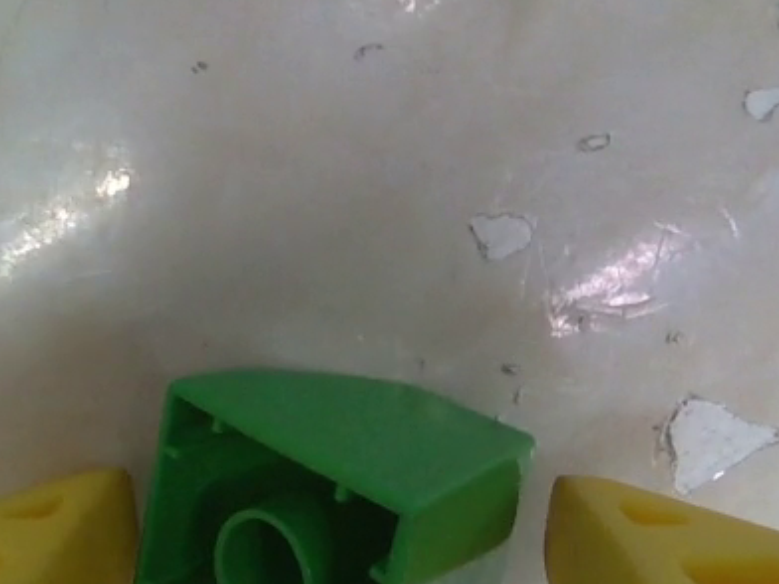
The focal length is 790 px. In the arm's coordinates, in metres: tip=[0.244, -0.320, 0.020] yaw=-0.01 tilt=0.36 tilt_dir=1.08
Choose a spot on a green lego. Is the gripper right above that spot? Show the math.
Green lego: pixel (330, 523)
Spot straight below the gripper: (343, 512)
Error right in the picture ≈ -0.004 m
Error up in the picture ≈ 0.005 m
Picture right, in the arm's axes = (cos(yaw), sin(yaw)) = (cos(-0.01), sin(-0.01)) = (1.000, -0.010)
Picture up, in the arm's axes = (-sin(yaw), cos(yaw)) = (0.010, 1.000)
Move = error right * picture right + error up * picture up = -0.004 * (1.000, -0.010) + 0.005 * (0.010, 1.000) = (-0.004, 0.005) m
New position = tip + move = (0.244, -0.320) + (-0.004, 0.005) = (0.240, -0.315) m
Distance to move = sqrt((-0.004)^2 + 0.005^2) = 0.006 m
Lined up (within 0.02 m)? 0.006 < 0.02, so yes
